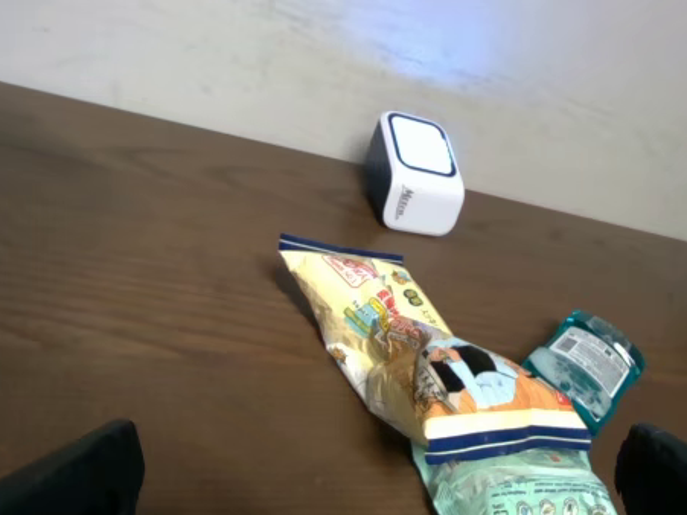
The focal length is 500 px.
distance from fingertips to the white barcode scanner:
41 cm
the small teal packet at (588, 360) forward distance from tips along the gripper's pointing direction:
24 cm
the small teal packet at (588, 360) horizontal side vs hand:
right
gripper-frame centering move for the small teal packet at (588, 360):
right 16 cm and down 15 cm
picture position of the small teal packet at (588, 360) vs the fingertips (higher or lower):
higher
